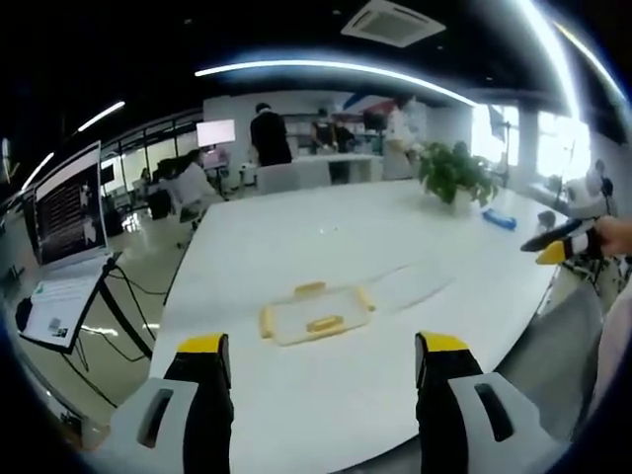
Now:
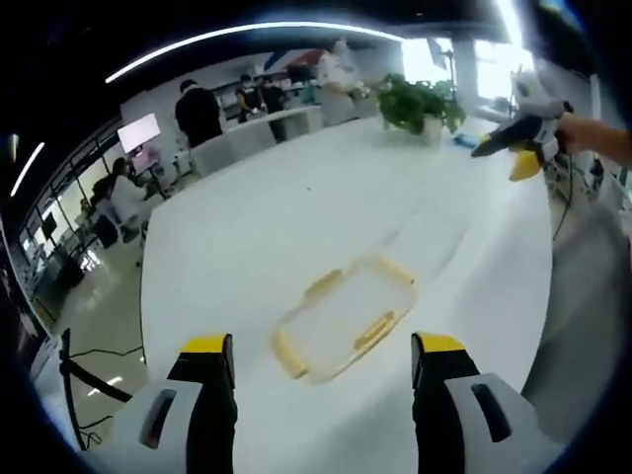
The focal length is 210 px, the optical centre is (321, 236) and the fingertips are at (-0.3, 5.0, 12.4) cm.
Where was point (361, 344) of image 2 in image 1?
[313, 329]
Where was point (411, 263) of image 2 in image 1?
[381, 297]
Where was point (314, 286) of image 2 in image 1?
[302, 287]
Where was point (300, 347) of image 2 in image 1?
[276, 321]
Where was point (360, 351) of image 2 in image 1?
[312, 334]
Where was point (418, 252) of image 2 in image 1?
[391, 292]
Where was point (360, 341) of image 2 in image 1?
[311, 326]
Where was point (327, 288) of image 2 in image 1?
[311, 293]
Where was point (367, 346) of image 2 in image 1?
[317, 333]
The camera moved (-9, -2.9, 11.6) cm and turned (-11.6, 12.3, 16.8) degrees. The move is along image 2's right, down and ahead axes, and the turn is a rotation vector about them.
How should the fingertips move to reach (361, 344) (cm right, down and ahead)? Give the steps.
Match in image 1: (313, 329)
Lens distortion: noticeable, but triangulation still works here
Corrected for the turn = (313, 329) rotated by (11.6, -12.3, -16.8) degrees = (290, 288)
Shift in x = 290 - 361 = -71 px
Pixels from centre = 290 - 321 = -31 px
Depth = (focal length · move right - pixels from centre · move ahead) / shift = (210 · (-9) - (-31) · 11.6) / (-71) = (-1890 - (-359.6)) / (-71) = -1530.4 / (-71) = 21.6 cm
Right of the camera ≈ 4.6 cm
Down from the camera ≈ 12.4 cm
Offset = (right, down, depth) - fingertips = (4.6, 12.4, 21.6) - (-0.3, 5.0, 12.4) = (4.9, 7.4, 9.2) cm
Between the fingers? no
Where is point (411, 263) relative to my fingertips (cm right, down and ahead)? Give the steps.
Match in image 1: (381, 297)
Lens distortion: small
Corrected for the turn = (381, 297) rotated by (11.6, -12.3, -16.8) degrees = (342, 240)
Shift in x = 342 - 411 = -69 px
Pixels from centre = 342 - 321 = 21 px
Depth = (focal length · move right - pixels from centre · move ahead) / shift = (210 · (-9) - 21 · 11.6) / (-69) = (-1890 - 243.6) / (-69) = -2133.6 / (-69) = 30.9 cm
Right of the camera ≈ 14.1 cm
Down from the camera ≈ 4.2 cm
Offset = (right, down, depth) - fingertips = (14.1, 4.2, 30.9) - (-0.3, 5.0, 12.4) = (14.4, -0.8, 18.5) cm
Between the fingers? no
